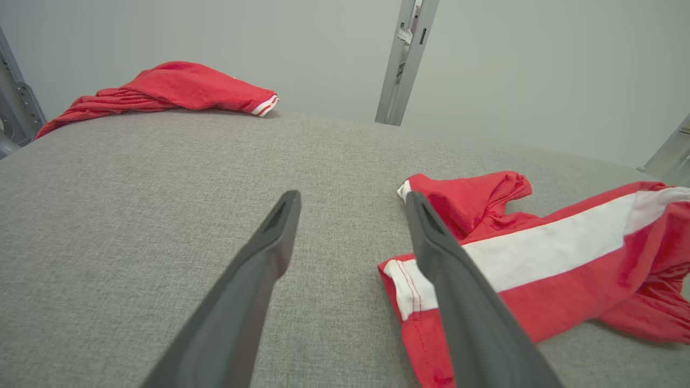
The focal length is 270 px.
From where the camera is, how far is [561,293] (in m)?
0.181

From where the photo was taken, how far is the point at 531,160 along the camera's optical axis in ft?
1.395

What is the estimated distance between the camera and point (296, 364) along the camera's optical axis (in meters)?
0.153

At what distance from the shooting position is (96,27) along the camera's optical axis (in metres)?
0.603

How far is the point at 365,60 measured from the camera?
681 mm

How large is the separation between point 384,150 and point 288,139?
0.128 meters

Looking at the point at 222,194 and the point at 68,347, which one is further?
the point at 222,194

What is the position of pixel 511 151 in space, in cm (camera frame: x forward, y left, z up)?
(44.7, -28.6, 5.8)

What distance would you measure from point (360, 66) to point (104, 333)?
2.290 feet

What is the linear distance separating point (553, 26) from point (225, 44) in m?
0.816

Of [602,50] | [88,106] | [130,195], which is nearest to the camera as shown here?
[130,195]

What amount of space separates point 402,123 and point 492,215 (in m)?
0.591

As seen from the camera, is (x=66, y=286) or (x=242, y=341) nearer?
(x=242, y=341)

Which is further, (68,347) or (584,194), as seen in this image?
(584,194)

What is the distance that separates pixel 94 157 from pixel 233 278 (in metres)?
0.309

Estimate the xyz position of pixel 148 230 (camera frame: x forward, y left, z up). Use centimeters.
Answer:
(20.3, 15.4, -3.6)

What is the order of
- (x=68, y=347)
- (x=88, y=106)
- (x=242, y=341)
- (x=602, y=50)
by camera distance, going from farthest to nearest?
(x=602, y=50) > (x=88, y=106) > (x=68, y=347) > (x=242, y=341)

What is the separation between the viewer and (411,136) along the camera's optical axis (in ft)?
1.396

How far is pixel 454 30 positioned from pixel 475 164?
0.446m

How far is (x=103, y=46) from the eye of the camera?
629 mm

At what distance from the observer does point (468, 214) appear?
221 millimetres

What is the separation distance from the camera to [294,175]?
11.06 inches

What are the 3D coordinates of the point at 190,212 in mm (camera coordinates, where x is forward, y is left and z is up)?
(222, 131, -24)
